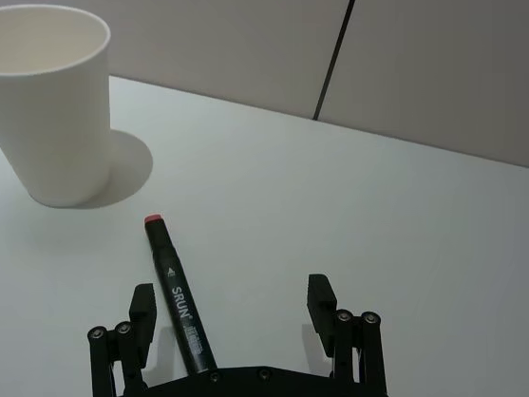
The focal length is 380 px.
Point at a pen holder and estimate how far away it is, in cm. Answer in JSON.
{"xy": [40, 113], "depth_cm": 21.6}
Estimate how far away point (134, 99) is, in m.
0.370
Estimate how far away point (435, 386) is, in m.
0.218
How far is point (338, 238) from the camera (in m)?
0.280
